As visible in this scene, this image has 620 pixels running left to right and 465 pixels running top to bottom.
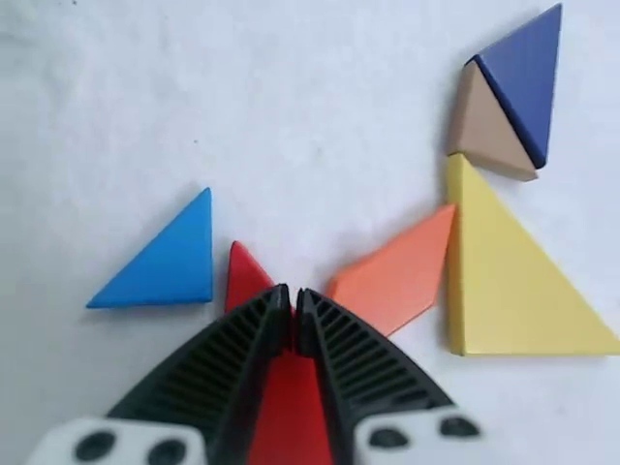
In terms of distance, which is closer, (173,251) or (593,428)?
(173,251)

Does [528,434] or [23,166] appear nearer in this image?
[23,166]

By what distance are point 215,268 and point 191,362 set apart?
0.047m

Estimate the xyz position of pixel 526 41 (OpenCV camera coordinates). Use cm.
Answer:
(7.4, -6.8, 15.6)

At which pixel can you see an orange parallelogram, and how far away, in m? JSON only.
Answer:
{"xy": [393, 277], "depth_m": 0.139}

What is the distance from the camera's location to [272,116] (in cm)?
14.4

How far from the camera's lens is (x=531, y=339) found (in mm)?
145

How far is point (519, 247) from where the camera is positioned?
0.148 m

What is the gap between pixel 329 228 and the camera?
0.145 metres

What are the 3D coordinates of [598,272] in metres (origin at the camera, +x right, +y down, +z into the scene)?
(0.104, 0.015, 0.164)

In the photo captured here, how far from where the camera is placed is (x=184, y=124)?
13.9cm

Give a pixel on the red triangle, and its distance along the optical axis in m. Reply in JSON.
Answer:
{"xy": [243, 279], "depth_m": 0.131}

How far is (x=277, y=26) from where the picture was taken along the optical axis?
14.7 centimetres

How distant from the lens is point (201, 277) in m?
0.127

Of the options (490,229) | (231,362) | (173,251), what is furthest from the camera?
(490,229)

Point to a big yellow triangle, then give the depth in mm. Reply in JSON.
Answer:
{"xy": [508, 291], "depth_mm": 146}

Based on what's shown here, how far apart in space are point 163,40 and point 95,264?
73 mm

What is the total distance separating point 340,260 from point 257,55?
7.3cm

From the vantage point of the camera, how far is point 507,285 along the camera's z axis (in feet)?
0.478

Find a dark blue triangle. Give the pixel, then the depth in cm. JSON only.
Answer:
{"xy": [527, 69], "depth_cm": 15.5}

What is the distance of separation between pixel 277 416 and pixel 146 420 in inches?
2.23
